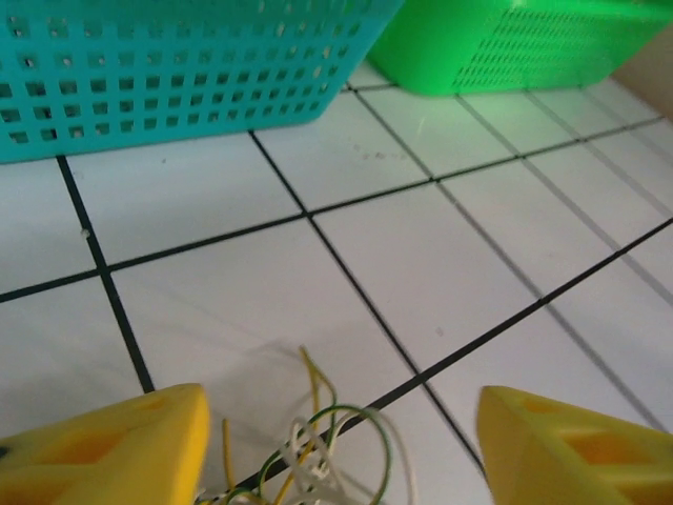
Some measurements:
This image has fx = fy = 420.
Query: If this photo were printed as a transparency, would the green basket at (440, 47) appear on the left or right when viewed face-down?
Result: Left
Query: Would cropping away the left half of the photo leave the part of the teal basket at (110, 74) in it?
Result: No
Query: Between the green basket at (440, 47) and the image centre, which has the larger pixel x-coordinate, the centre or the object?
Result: The object
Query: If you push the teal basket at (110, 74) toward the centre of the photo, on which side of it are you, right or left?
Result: Left
